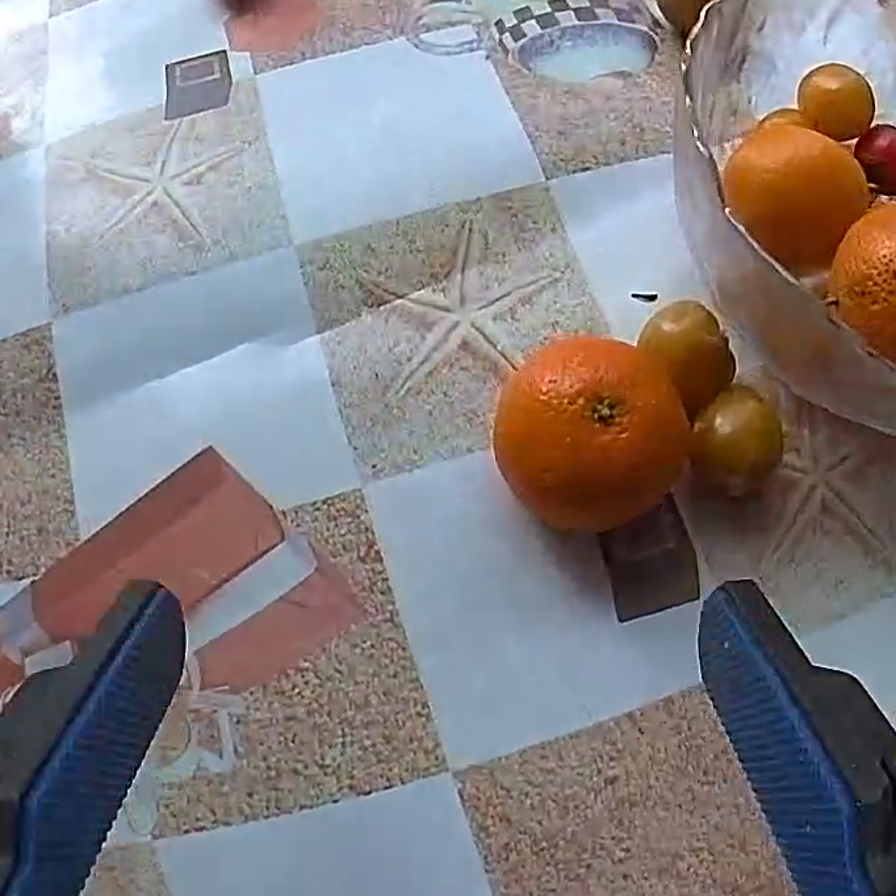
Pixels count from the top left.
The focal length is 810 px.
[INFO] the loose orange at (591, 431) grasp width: 1.5 inches
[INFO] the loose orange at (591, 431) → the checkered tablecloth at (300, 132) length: 4.7 inches
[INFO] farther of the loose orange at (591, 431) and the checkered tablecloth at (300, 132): The checkered tablecloth
